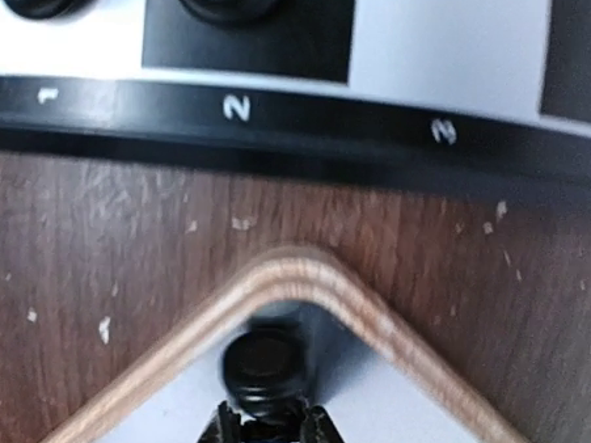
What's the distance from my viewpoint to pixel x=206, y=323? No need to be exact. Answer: 4 in
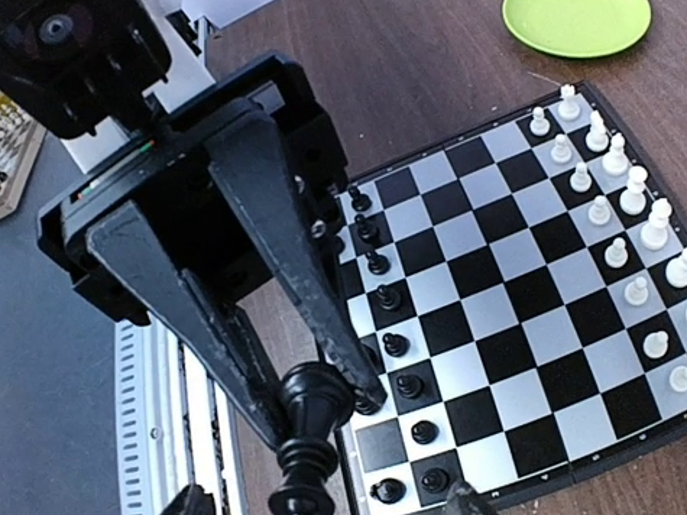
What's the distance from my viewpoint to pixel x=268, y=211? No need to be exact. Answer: 5 in
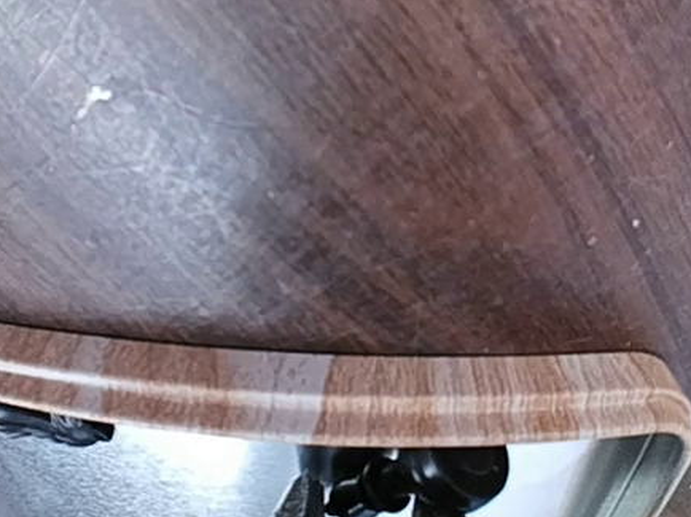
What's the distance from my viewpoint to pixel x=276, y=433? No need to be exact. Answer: 3 in
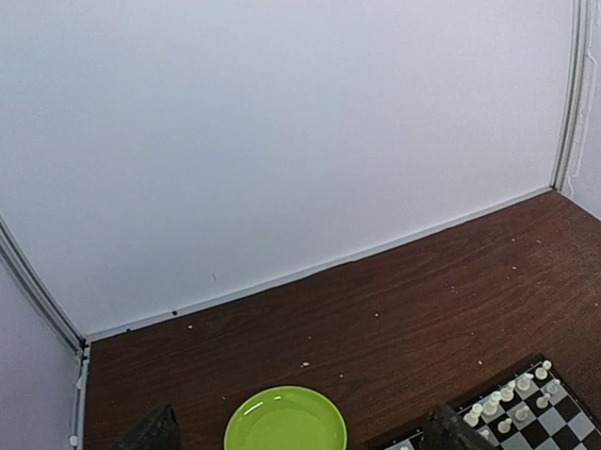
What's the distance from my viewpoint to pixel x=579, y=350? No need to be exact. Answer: 16 in
